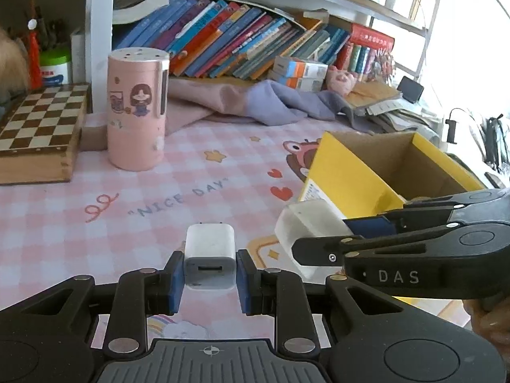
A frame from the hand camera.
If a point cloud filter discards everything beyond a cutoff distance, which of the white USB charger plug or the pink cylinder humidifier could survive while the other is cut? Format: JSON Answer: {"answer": "the white USB charger plug"}
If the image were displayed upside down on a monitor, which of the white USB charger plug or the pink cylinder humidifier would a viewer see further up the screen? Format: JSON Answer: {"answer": "the white USB charger plug"}
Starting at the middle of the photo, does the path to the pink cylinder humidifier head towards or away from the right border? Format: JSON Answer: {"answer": "away from"}
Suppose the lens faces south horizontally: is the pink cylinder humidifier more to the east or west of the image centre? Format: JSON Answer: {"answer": "east"}
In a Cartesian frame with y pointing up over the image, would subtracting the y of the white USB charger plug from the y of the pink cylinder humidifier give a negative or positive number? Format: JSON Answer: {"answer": "positive"}
